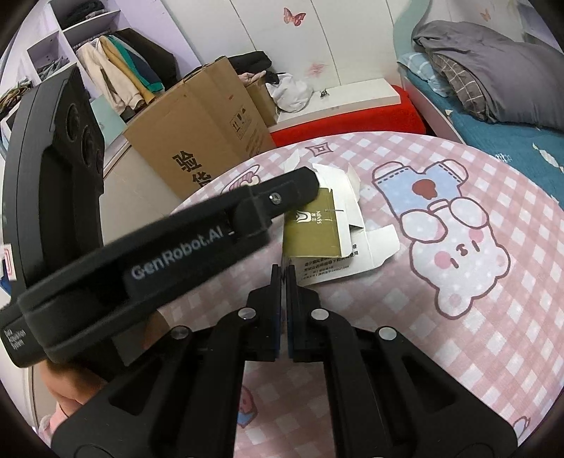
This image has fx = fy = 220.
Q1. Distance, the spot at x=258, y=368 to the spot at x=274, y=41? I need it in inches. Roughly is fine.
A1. 52 inches.

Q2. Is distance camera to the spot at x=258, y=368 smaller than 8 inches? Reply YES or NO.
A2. YES.

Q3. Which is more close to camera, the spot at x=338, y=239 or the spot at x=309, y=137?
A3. The spot at x=338, y=239.

